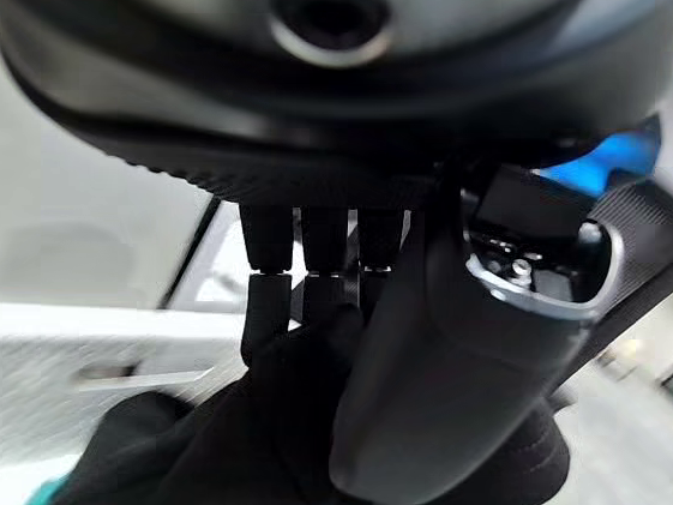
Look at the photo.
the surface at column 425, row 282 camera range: 6 cm.
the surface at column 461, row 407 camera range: 6 cm.
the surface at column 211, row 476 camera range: 9 cm.
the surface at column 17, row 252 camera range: 21 cm.
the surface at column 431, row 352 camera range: 6 cm.
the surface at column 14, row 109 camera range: 18 cm.
